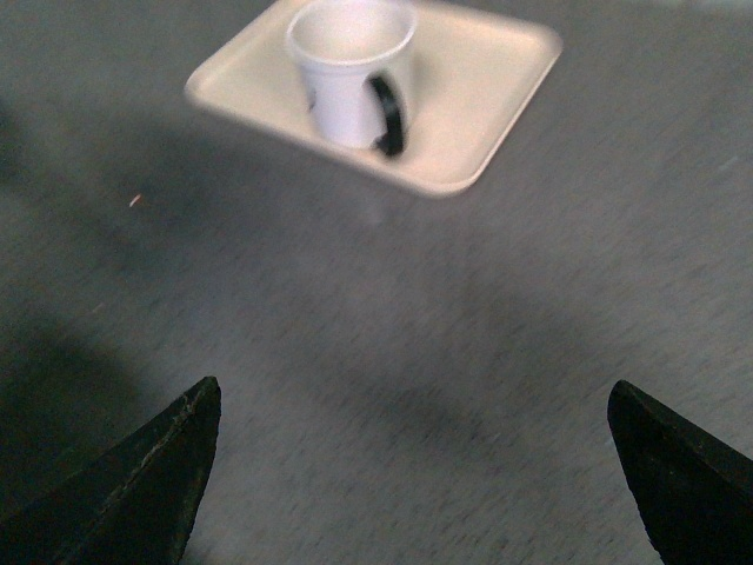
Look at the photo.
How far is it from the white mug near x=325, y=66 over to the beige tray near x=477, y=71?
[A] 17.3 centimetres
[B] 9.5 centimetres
[A]

